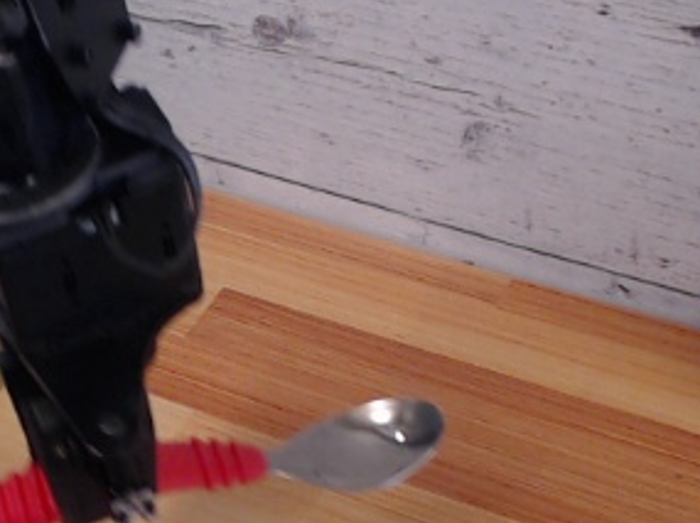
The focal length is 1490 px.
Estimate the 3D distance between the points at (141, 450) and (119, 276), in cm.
4.7
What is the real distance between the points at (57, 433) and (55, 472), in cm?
1.4
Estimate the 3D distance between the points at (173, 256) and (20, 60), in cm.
6.7
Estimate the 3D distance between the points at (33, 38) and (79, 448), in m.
0.102
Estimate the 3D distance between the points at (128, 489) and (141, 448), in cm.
2.5
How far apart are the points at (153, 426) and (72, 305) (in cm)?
3.7
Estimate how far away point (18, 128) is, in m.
0.302
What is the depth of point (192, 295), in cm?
35.3
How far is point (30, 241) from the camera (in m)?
0.325
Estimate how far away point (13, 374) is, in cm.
38.9
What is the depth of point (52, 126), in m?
0.310
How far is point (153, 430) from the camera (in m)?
0.361
